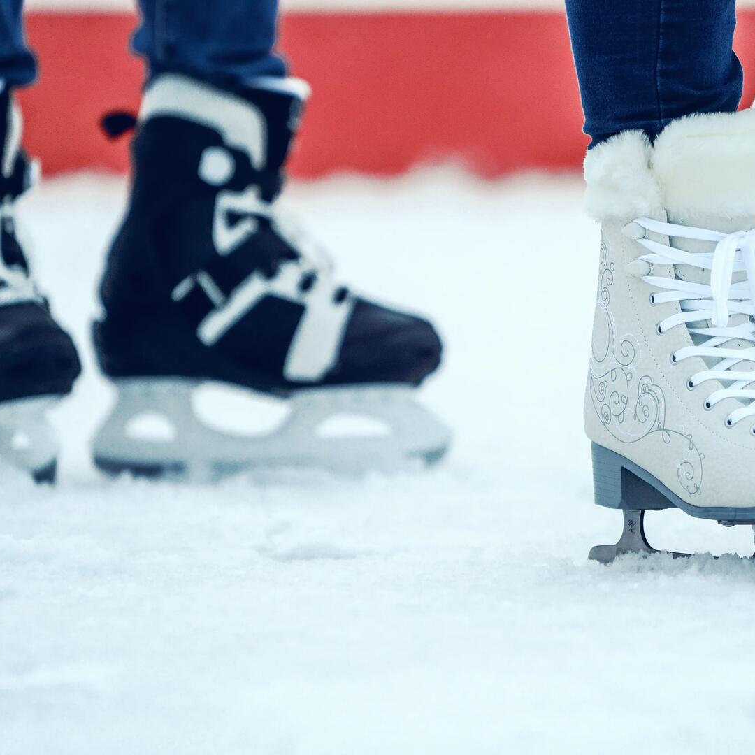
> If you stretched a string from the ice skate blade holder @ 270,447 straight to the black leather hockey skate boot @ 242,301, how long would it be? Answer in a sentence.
The distance separating the ice skate blade holder @ 270,447 and the black leather hockey skate boot @ 242,301 is roughly 12 cm.
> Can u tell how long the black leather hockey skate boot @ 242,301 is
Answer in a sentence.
The object referred to as the black leather hockey skate boot @ 242,301 is roughly 34 cm long.
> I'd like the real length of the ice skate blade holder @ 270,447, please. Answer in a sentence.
At its longest, the ice skate blade holder @ 270,447 measures roughly 29 cm.
